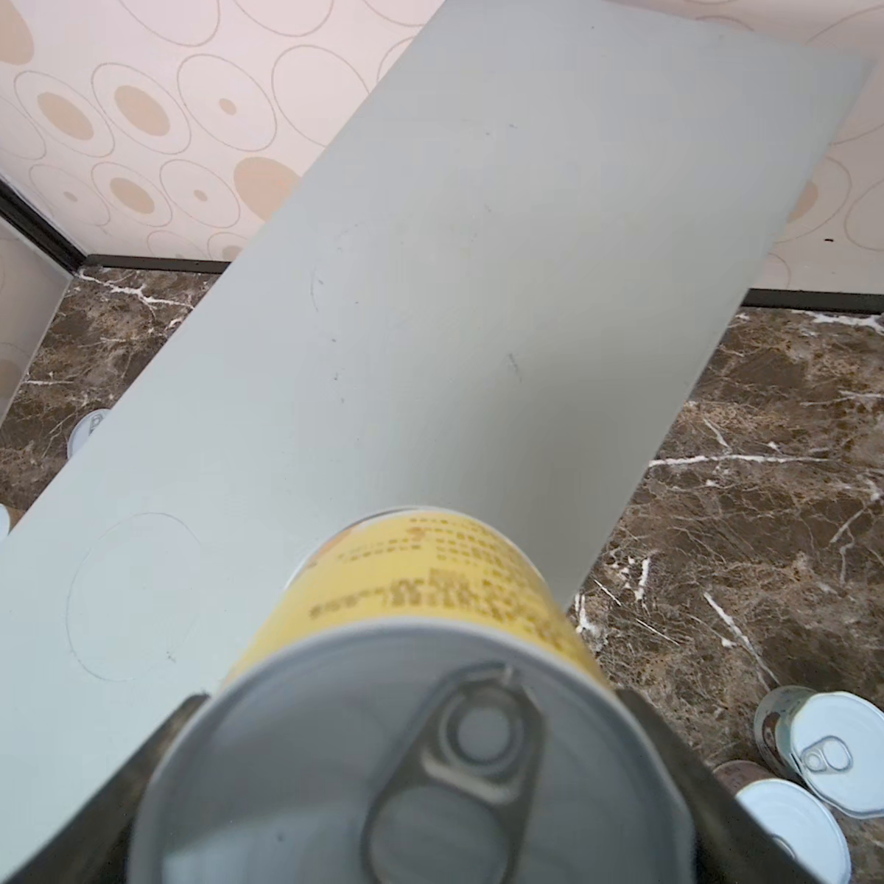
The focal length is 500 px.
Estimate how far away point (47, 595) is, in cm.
20.4
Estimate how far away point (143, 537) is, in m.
0.204
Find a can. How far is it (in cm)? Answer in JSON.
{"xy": [832, 744], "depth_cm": 36.1}
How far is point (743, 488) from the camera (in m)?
0.488
